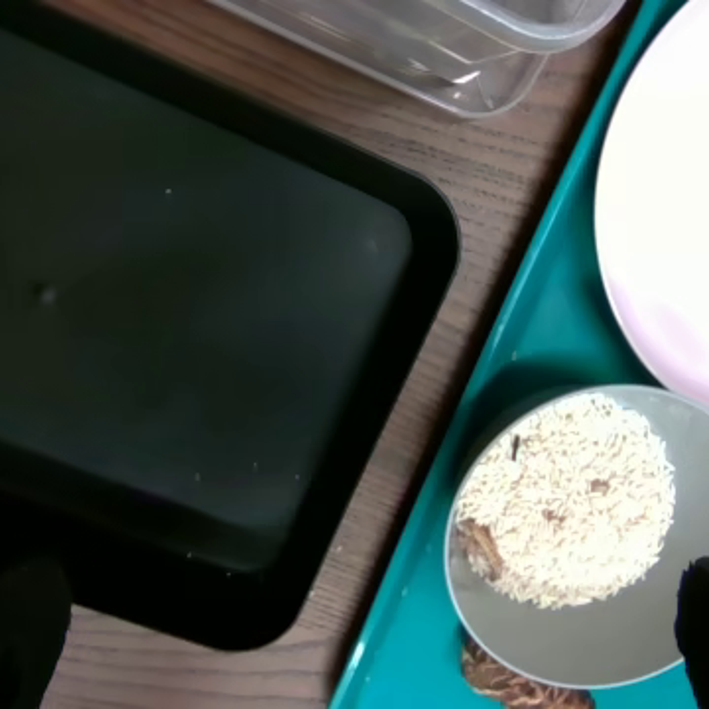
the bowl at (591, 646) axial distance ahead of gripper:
108 mm
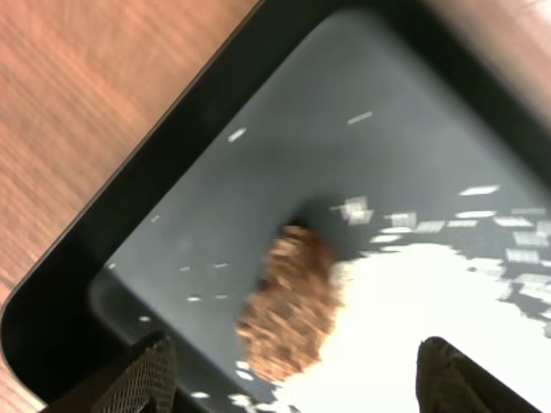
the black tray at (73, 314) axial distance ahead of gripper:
73 mm
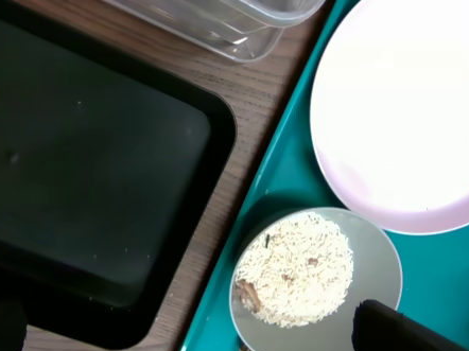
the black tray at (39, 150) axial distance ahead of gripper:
160 mm
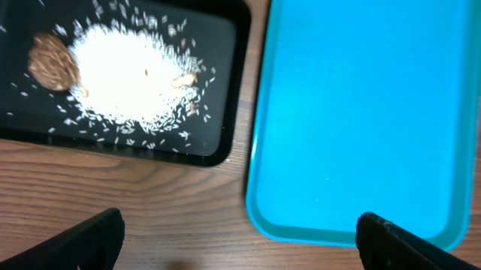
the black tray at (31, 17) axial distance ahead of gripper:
212 mm
